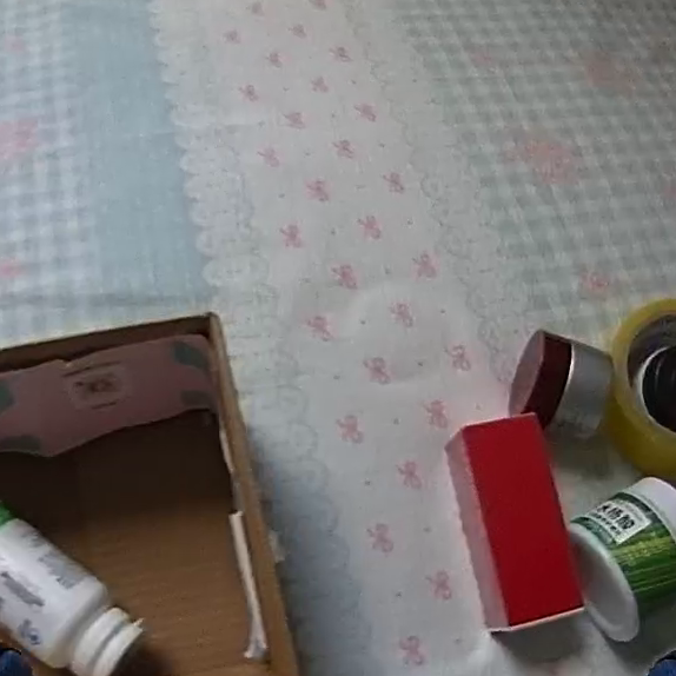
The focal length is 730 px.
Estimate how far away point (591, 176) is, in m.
0.444
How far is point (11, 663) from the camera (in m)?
0.106
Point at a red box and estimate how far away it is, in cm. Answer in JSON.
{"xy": [508, 503], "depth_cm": 34.4}
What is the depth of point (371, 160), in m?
0.432
